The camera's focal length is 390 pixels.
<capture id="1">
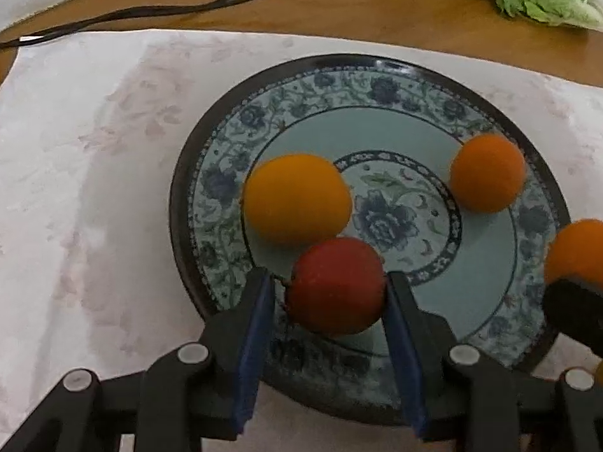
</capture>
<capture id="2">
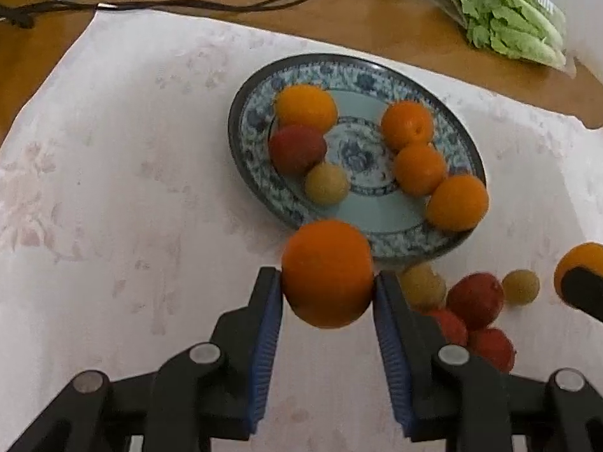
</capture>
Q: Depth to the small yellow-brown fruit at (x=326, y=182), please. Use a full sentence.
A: The z-distance from the camera to the small yellow-brown fruit at (x=326, y=182) is 0.212 m.
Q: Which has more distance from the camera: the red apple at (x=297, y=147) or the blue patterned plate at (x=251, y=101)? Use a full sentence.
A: Out of the blue patterned plate at (x=251, y=101) and the red apple at (x=297, y=147), the one further from the camera is the blue patterned plate.
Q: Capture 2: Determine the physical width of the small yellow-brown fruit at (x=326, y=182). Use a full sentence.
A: In reality, the small yellow-brown fruit at (x=326, y=182) is 0.023 m wide.
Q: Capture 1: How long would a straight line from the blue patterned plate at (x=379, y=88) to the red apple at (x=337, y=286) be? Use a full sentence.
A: Between the blue patterned plate at (x=379, y=88) and the red apple at (x=337, y=286), the distance is 0.128 m.
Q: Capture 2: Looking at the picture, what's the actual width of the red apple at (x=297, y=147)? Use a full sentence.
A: The red apple at (x=297, y=147) is roughly 0.032 m across.
